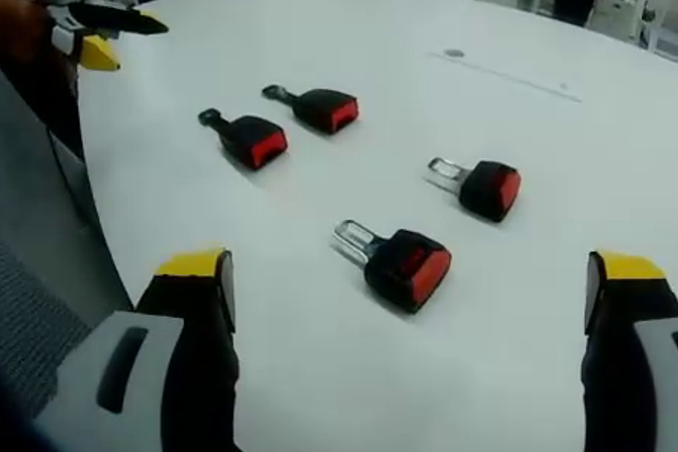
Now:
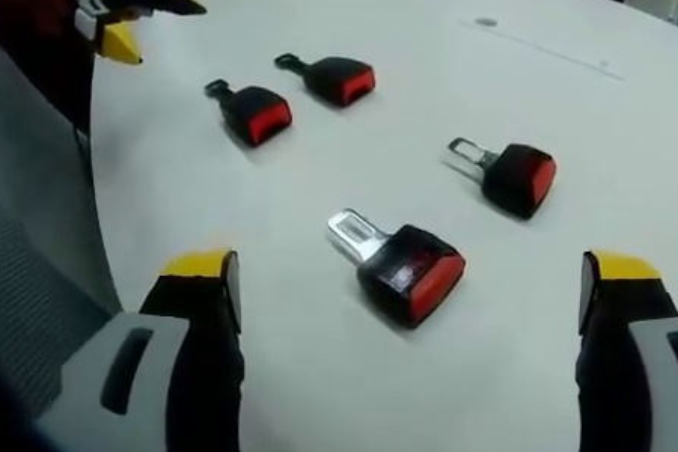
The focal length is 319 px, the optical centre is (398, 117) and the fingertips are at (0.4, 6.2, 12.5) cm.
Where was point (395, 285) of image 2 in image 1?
[398, 276]
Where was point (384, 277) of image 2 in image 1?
[387, 271]
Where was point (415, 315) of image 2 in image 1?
[416, 300]
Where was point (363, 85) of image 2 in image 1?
[348, 114]
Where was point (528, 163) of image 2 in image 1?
[496, 176]
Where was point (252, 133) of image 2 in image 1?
[253, 158]
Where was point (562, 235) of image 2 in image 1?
[531, 235]
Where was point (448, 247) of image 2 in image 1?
[437, 245]
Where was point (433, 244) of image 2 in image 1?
[424, 243]
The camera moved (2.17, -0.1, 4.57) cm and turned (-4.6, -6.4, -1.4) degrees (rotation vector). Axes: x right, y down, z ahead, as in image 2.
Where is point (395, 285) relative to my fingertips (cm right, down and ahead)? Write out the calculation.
In image 1: (398, 276)
Lens distortion: large, but it mostly cancels out here
Without the rotation = (398, 276) rotated by (4.6, 6.4, 1.4) degrees = (430, 246)
Shift in y = 246 - 285 = -39 px
Pixels from centre = 246 - 117 = 129 px
Depth = (focal length * move down - pixels from centre * move ahead) / shift = (319 * (-0.1) - 129 * 4.57) / (-39) = (-31.9 - 589.53) / (-39) = -621.43 / (-39) = 15.9 cm
Right of the camera ≈ -0.1 cm
Down from the camera ≈ 9.3 cm
From the fingertips = (right, down, depth) - fingertips = (-0.1, 9.3, 15.9) - (0.4, 6.2, 12.5) = (-0.5, 3.1, 3.4) cm
Between the fingers? no
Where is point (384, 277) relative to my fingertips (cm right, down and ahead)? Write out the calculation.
In image 1: (387, 271)
Lens distortion: large, but it mostly cancels out here
Without the rotation = (387, 271) rotated by (4.6, 6.4, 1.4) degrees = (419, 241)
Shift in y = 241 - 277 = -36 px
Pixels from centre = 241 - 117 = 124 px
Depth = (focal length * move down - pixels from centre * move ahead) / shift = (319 * (-0.1) - 124 * 4.57) / (-36) = (-31.9 - 566.68) / (-36) = -598.58 / (-36) = 16.6 cm
Right of the camera ≈ -0.8 cm
Down from the camera ≈ 9.2 cm
From the fingertips = (right, down, depth) - fingertips = (-0.8, 9.2, 16.6) - (0.4, 6.2, 12.5) = (-1.2, 3.0, 4.1) cm
Between the fingers? no
